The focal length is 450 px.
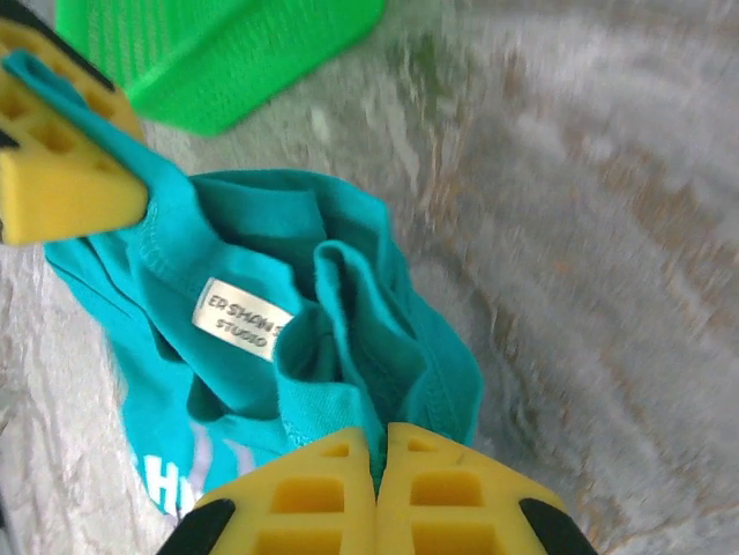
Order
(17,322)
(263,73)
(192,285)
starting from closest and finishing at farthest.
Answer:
(192,285) → (263,73) → (17,322)

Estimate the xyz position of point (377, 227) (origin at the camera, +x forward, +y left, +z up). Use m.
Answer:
(0.146, -0.002, 0.016)

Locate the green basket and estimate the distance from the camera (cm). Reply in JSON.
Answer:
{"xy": [219, 52], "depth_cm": 27.3}

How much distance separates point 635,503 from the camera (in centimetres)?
19.4

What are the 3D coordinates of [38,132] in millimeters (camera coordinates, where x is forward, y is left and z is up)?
(128, 95, 42)

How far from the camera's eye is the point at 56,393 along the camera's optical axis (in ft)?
1.380

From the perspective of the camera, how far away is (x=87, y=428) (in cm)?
38.7

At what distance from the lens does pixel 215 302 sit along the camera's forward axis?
14.1 centimetres

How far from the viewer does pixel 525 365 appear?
8.93 inches

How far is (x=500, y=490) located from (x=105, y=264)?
156mm

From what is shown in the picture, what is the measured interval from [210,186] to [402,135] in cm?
17.5

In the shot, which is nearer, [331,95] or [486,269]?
[486,269]

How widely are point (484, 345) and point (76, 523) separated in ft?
1.209

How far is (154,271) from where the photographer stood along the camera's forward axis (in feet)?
0.461

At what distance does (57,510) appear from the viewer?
384mm

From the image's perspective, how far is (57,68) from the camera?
0.465 ft

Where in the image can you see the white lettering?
(168,486)

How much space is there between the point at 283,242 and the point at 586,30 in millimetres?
218

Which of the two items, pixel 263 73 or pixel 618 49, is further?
pixel 263 73
